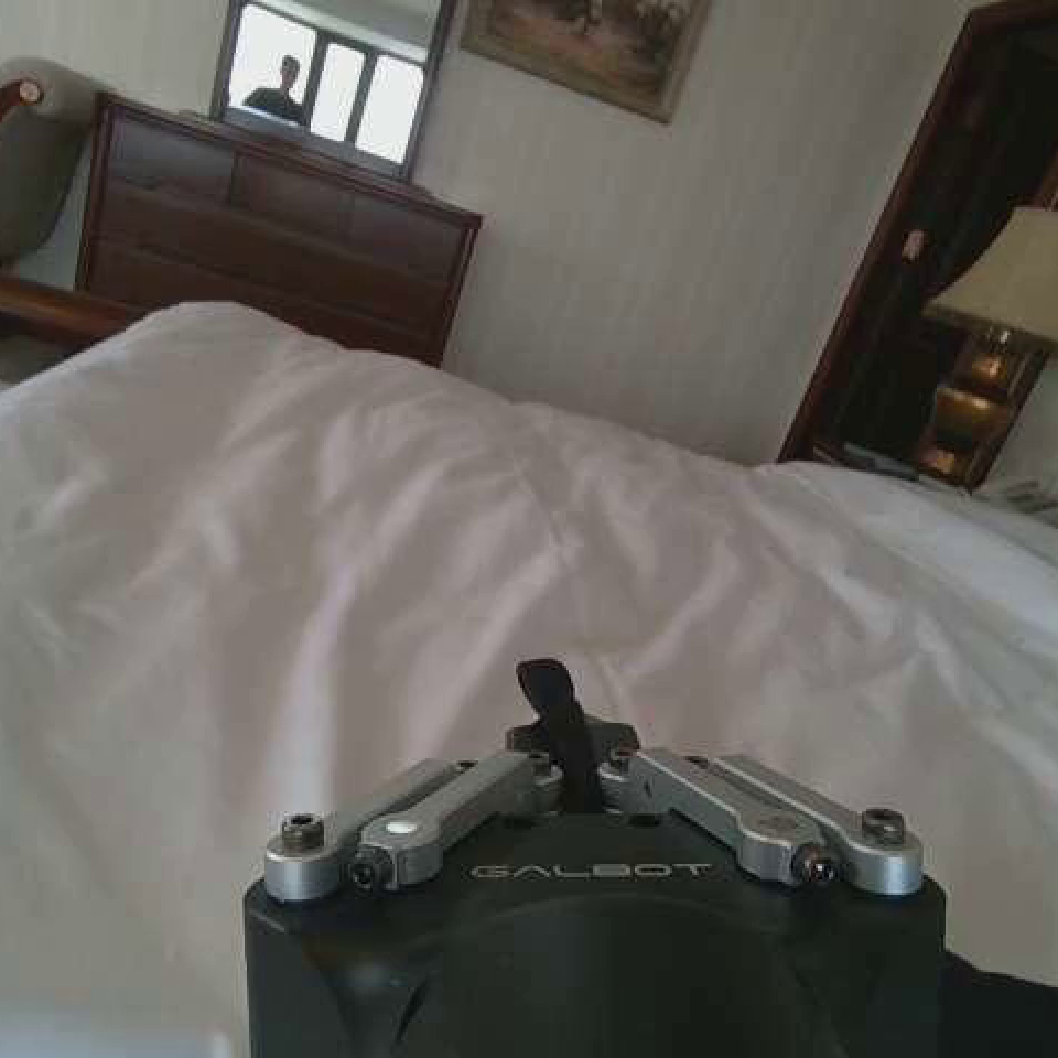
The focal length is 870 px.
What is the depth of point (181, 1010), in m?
0.285
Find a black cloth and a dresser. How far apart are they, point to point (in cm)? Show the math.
Black cloth: pixel (272, 100), depth ≈ 295.2 cm
Dresser: pixel (208, 210), depth ≈ 263.7 cm
Difference across the image ≈ 50.9 cm
Depth difference = 295.2 − 263.7 = 31.5 cm
Straight-line distance = √(difference across the image² + depth difference²) = √(50.9² + 31.5²) = 59.9 cm
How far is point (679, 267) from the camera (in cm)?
342.3
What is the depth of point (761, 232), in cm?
341.8
